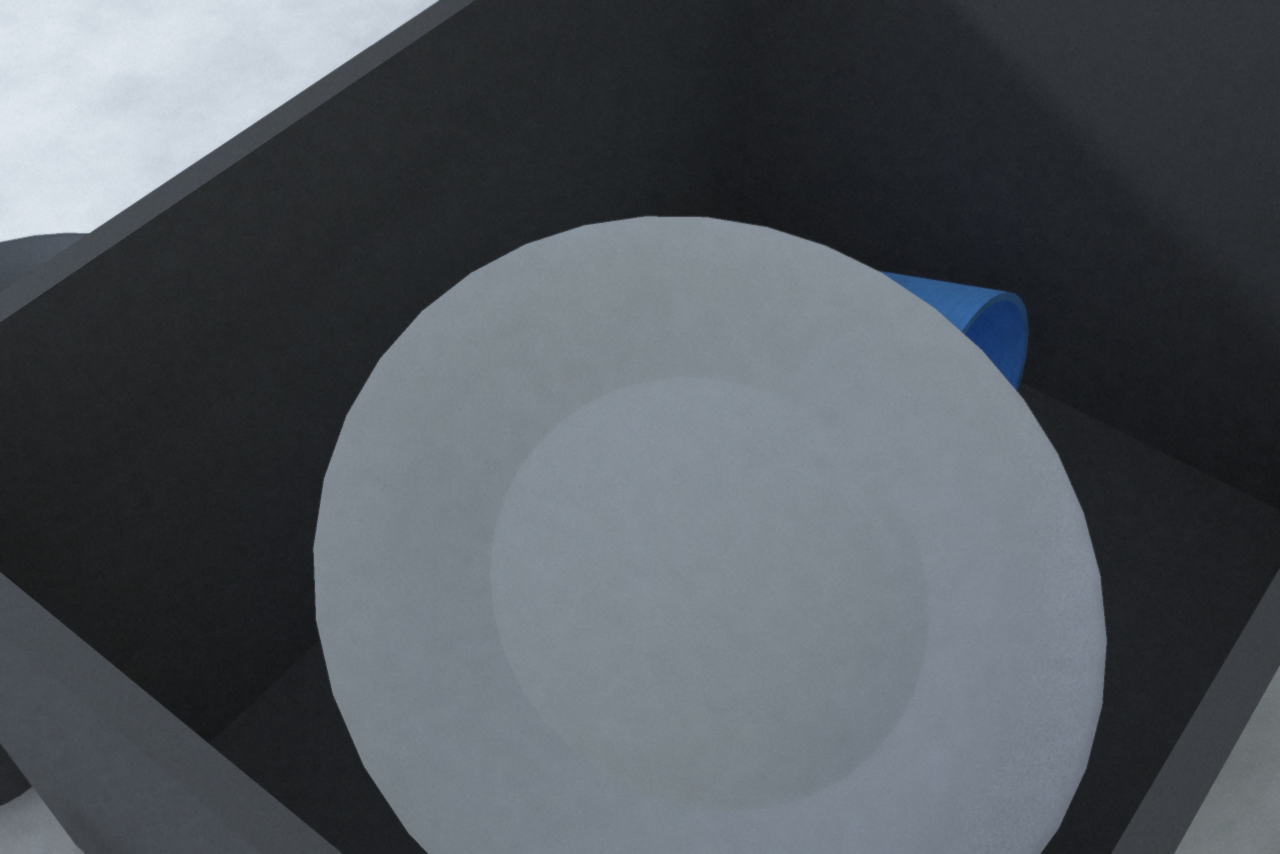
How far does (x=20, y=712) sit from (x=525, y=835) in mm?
136

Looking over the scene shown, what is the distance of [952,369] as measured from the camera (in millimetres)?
486

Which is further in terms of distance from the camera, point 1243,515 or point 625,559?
point 1243,515

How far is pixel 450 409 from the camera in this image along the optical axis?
1.458 ft

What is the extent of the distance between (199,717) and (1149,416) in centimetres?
39.4

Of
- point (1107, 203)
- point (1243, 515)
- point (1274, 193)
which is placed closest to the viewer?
point (1274, 193)

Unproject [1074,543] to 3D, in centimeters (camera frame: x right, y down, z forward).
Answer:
(14.1, 3.8, 46.5)

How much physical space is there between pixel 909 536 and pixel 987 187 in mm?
175

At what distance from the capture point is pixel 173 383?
419 millimetres

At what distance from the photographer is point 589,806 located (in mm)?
408

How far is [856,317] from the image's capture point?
0.489m

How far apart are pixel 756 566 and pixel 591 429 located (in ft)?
0.226

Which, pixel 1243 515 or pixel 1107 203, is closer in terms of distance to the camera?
pixel 1107 203

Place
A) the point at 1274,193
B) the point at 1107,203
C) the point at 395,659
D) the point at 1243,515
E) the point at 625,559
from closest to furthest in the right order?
the point at 395,659 < the point at 625,559 < the point at 1274,193 < the point at 1107,203 < the point at 1243,515

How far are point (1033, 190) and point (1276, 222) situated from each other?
93 mm

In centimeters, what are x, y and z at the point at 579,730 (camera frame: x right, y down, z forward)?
(-1.8, 8.9, 42.0)

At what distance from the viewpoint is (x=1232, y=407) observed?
0.565 meters

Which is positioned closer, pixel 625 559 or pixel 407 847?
pixel 625 559

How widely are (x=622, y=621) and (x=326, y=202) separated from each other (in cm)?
15.6

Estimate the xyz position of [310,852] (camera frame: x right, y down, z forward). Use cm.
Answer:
(-6.1, 7.9, 26.6)

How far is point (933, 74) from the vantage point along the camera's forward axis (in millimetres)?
556

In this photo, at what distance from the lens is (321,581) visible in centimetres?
40.5

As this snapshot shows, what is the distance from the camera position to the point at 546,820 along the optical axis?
40.0cm
